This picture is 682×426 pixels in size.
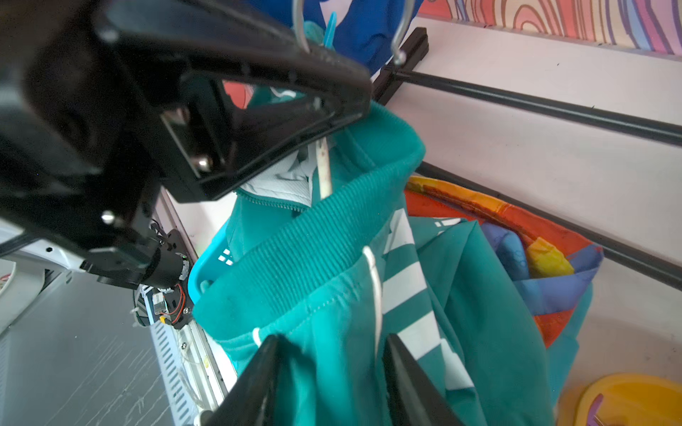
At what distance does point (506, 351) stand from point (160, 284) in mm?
495

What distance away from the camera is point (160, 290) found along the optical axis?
440 millimetres

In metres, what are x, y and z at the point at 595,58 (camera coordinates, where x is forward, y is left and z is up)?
(0.377, -0.421, 0.227)

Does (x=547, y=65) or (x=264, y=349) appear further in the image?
(x=547, y=65)

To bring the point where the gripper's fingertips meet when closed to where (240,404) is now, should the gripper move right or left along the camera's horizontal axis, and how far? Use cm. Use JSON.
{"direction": "left", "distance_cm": 2.3}

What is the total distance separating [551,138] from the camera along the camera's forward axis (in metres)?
0.346

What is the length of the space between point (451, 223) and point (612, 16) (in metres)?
0.506

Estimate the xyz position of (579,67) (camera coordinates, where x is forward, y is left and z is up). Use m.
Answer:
(0.380, -0.400, 0.216)

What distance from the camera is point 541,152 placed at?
13.48 inches

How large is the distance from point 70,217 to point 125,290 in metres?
0.568

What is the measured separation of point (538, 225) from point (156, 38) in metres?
0.252

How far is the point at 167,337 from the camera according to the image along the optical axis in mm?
414

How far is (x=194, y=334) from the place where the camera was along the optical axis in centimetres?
40.1

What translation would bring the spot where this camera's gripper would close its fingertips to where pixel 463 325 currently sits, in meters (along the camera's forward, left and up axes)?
(0.071, -0.093, -0.023)

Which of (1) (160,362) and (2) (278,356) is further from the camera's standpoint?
(1) (160,362)

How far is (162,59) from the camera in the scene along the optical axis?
0.068 meters

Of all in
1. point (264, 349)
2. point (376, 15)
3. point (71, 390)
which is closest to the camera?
point (264, 349)

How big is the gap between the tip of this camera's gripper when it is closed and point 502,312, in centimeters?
13.2

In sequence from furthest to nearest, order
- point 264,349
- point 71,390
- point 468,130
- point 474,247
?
point 71,390 > point 468,130 > point 474,247 > point 264,349

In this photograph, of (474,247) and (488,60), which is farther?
(488,60)

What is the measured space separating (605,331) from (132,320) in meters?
0.700

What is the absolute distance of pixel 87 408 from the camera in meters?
0.408

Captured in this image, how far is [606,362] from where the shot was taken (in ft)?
0.777

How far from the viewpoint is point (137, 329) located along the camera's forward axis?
1.455 feet

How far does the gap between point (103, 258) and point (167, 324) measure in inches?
16.11

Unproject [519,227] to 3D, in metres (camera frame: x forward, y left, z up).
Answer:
(0.199, -0.158, -0.012)

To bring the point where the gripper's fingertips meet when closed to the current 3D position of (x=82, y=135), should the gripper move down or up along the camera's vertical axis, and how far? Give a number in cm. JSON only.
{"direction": "up", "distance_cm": 6.8}
